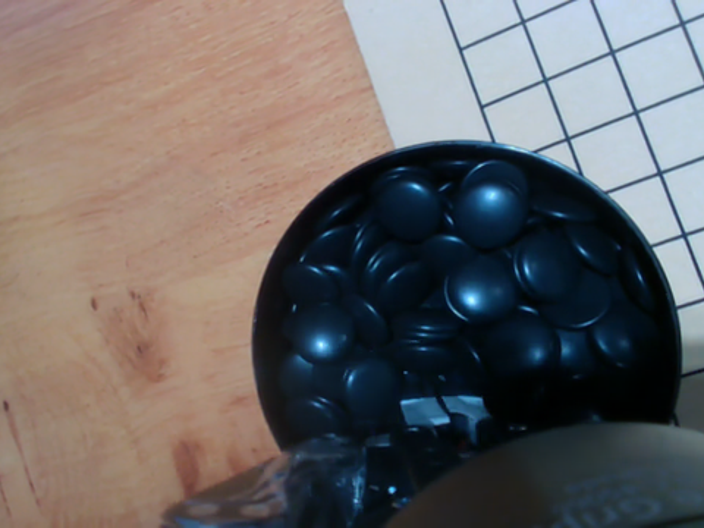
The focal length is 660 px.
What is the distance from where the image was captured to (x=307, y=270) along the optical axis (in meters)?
0.227

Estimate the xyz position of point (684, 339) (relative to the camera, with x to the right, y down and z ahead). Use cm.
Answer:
(11.4, 2.6, 23.3)

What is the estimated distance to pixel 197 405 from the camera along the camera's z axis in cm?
27.6

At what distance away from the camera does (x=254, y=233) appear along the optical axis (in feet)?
0.886

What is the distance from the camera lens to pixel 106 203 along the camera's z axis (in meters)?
0.286

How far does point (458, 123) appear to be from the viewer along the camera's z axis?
0.821ft

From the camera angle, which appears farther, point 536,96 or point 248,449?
point 248,449

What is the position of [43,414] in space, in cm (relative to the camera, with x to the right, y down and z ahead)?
(-13.8, 6.7, 29.4)

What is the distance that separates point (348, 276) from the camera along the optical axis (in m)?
0.223

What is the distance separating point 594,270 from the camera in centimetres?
20.3

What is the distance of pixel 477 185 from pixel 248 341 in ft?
0.385

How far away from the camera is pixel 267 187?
268mm

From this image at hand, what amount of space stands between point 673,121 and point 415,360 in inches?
4.77

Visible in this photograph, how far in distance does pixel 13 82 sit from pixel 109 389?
5.69 inches

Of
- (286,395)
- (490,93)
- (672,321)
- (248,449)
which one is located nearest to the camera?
(672,321)

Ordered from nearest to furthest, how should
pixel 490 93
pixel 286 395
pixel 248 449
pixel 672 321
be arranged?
pixel 672 321
pixel 286 395
pixel 490 93
pixel 248 449

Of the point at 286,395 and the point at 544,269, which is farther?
the point at 286,395

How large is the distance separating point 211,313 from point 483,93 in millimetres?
138

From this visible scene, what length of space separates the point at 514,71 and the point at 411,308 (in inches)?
3.86

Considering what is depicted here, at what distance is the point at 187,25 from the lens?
276 millimetres

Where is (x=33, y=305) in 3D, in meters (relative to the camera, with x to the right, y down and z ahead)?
(-0.144, 0.019, 0.295)

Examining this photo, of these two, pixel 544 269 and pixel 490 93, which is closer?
pixel 544 269

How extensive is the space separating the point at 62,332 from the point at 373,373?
0.153m
